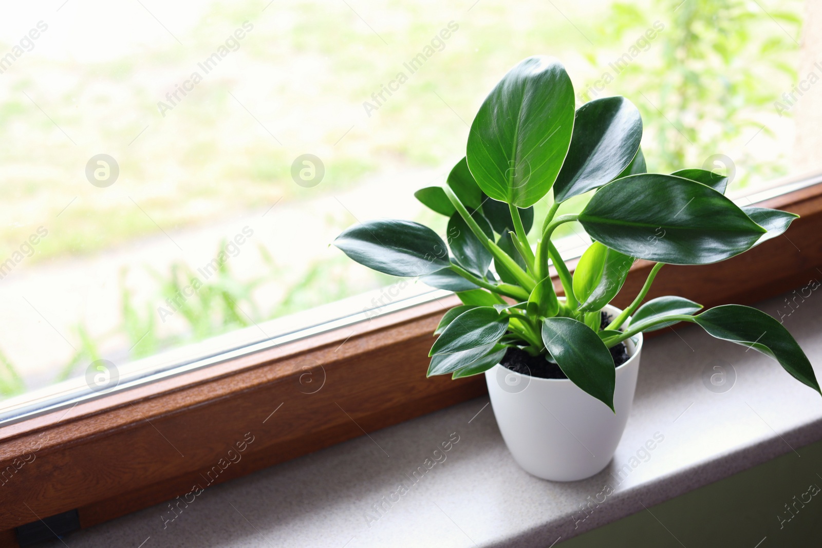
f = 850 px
[request] Length of the large green leaf at (668, 221) (longest side)? Answer in metres. Just the number.
[reply] 0.129
[request] Length of the plant stem at (491, 244) (longest side)? Answer in metres. Just the number.
[reply] 0.115
[request] For a 0.3 m opening, is the white ceramic pot at (562, 418) narrow enough? True or false?
[reply] True.
[request] From where the camera stands, is the plant stem at (491, 244) or the large green leaf at (668, 221) closer?
[reply] large green leaf
[request] How wide is the plant stem at (491, 244) where the fingers would close on it? Answer in metres. Just the number.
[reply] 0.008
